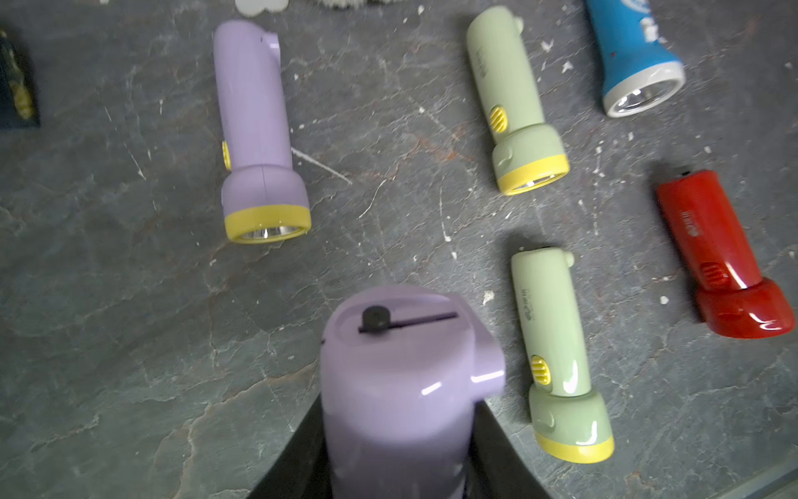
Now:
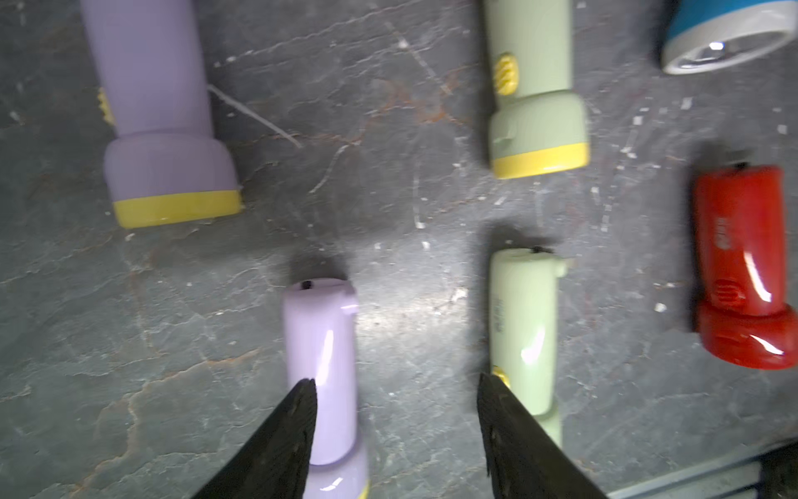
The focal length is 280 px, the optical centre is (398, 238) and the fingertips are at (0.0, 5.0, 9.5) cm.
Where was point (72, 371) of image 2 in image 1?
[142, 397]
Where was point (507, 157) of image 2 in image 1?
[509, 172]
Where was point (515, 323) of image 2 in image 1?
[543, 307]
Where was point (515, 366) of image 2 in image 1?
[551, 350]
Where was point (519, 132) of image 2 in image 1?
[515, 153]
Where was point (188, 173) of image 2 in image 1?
[281, 193]
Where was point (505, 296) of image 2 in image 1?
[529, 284]
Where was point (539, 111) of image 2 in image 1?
[527, 137]
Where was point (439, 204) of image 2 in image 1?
[460, 220]
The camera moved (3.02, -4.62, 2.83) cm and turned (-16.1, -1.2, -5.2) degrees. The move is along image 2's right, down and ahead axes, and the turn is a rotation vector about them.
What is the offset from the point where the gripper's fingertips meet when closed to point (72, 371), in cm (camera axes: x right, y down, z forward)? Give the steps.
Match in image 1: (142, 397)
Lens distortion: small
Corrected for the turn = (142, 397) rotated by (16.1, 1.2, 5.2) degrees = (168, 283)
Disparity in x = 168 - 72 = 96 px
Pixels from centre = 168 - 398 = -230 px
Depth = (focal length * move right - pixels from centre * move ahead) / disparity = (280 * 3.02 - (-230) * 2.83) / 96 = (845.6 - (-650.9)) / 96 = 1496.5 / 96 = 15.6 cm
Right of the camera: about -18.2 cm
Down from the camera: about 7.0 cm
From the fingertips = (right, down, depth) - fingertips = (-18.2, 7.0, 15.6) - (0.0, 5.0, 9.5) = (-18.2, 2.0, 6.1) cm
Between the fingers? no
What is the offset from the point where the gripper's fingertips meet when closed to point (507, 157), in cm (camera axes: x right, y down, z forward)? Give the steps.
Match in image 1: (509, 172)
Lens distortion: small
Corrected for the turn = (509, 172) rotated by (16.1, 1.2, 5.2) degrees = (539, 92)
Disparity in y = 92 - 157 = -65 px
Pixels from centre = 92 - 238 = -146 px
Depth = (focal length * move down - pixels from centre * move ahead) / disparity = (280 * (-4.62) - (-146) * 2.83) / (-65) = (-1293.6 - (-413.18)) / (-65) = -880.42 / (-65) = 13.5 cm
Right of the camera: about 5.3 cm
Down from the camera: about -3.6 cm
From the fingertips = (right, down, depth) - fingertips = (5.3, -3.6, 13.5) - (0.0, 5.0, 9.5) = (5.3, -8.6, 4.0) cm
Between the fingers? no
